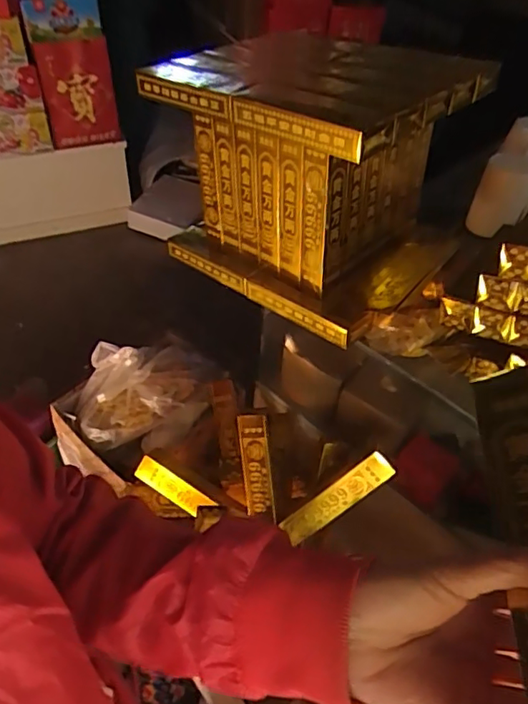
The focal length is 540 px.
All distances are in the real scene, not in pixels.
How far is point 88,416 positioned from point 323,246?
21.99 inches

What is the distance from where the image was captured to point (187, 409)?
1.02 metres

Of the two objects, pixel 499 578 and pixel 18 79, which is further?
pixel 18 79

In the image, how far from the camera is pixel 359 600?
265mm

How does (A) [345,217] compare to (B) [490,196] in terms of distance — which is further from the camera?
(B) [490,196]

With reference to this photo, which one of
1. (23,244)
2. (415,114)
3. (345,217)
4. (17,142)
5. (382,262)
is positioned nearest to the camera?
(415,114)

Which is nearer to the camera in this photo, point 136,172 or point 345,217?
point 345,217

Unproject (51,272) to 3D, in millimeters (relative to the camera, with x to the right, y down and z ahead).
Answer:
(-913, -343, 2330)

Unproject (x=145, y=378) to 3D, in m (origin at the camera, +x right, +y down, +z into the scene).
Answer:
(-0.217, 0.049, 0.994)

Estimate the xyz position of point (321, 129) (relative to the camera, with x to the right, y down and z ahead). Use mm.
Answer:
(61, -236, 575)

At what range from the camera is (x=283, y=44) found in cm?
88.8

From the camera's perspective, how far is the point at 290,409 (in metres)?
1.02

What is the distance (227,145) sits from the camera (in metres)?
0.75

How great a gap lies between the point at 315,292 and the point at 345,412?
0.802 ft

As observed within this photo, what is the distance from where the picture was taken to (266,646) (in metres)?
0.27

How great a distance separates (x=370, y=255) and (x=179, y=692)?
892 mm

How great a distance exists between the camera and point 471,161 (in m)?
1.22

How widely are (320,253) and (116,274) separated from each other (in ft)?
5.64

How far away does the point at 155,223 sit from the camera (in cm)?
235.7

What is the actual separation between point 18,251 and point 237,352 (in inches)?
41.54

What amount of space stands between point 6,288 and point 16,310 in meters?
0.12

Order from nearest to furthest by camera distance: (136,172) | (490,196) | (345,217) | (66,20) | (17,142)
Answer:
1. (345,217)
2. (490,196)
3. (66,20)
4. (17,142)
5. (136,172)

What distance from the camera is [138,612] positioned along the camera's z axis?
1.003ft
